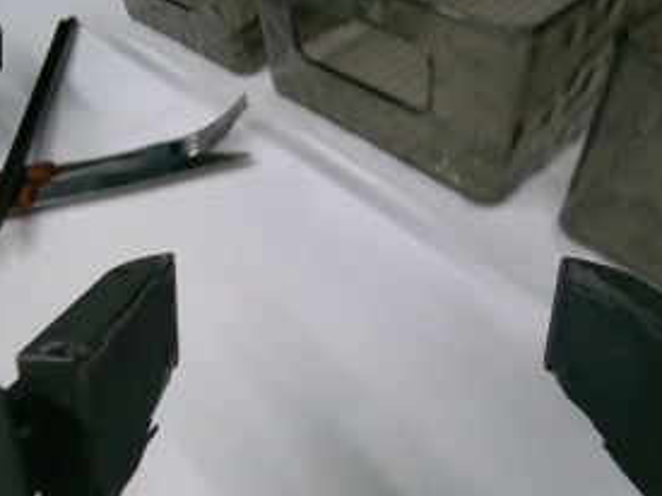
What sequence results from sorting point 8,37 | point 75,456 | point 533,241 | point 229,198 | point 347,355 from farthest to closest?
point 8,37, point 229,198, point 533,241, point 347,355, point 75,456

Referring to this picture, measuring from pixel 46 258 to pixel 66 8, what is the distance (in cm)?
28.7

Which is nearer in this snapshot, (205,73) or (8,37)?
(205,73)

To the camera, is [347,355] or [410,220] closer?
[347,355]

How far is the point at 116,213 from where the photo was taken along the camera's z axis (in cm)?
24.1

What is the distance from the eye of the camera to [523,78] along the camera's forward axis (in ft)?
0.580

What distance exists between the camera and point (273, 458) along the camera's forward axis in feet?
0.524

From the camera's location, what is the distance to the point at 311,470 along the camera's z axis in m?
0.156

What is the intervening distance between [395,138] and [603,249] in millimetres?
95

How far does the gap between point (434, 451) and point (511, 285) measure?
0.069 m

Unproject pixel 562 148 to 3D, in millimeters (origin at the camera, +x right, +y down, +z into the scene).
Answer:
(102, -44, 236)

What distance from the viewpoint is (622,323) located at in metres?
0.080

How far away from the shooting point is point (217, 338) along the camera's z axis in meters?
0.190

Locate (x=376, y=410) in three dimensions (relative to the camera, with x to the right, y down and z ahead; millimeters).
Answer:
(14, 51, 167)

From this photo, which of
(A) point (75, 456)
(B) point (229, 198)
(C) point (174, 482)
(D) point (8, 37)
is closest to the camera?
(A) point (75, 456)

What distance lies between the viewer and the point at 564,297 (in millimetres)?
95

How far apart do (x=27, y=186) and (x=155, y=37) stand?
165mm

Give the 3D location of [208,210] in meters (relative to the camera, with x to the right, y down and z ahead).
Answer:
(-0.056, -0.017, 0.236)

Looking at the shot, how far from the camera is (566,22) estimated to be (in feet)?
0.566

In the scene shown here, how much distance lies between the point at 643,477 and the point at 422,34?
157 millimetres

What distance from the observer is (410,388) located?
0.170 meters

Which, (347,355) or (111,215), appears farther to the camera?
(111,215)

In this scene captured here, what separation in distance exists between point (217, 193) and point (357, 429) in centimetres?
12.9
